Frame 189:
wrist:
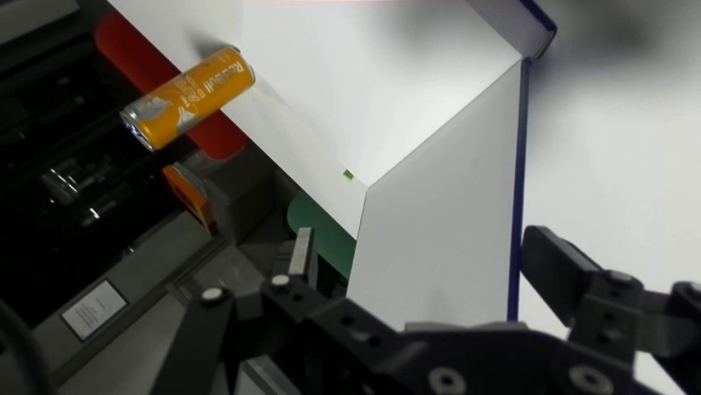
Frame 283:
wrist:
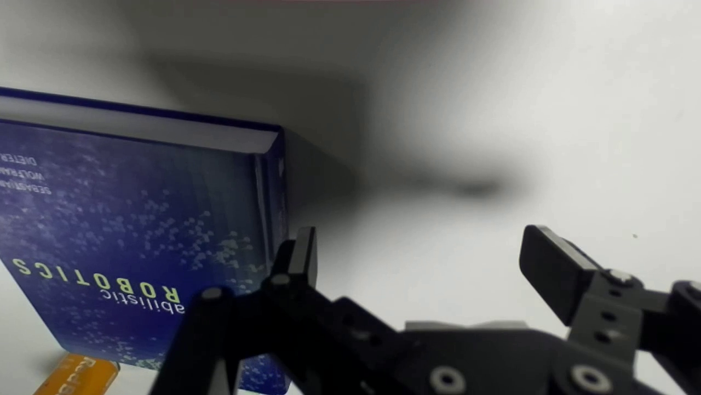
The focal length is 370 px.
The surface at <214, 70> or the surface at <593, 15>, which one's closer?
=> the surface at <593, 15>
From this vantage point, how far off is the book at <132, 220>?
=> approx. 0.7 ft
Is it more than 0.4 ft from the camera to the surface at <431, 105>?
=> yes
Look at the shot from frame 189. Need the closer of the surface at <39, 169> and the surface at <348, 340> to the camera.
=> the surface at <348, 340>
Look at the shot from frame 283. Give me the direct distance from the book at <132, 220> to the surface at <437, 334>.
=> approx. 0.6 ft
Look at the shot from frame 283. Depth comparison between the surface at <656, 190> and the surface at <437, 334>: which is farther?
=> the surface at <656, 190>
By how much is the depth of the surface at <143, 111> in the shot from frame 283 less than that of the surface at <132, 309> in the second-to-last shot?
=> 7.8 ft
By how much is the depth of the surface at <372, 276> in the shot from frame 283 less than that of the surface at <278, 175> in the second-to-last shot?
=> 4.5 ft
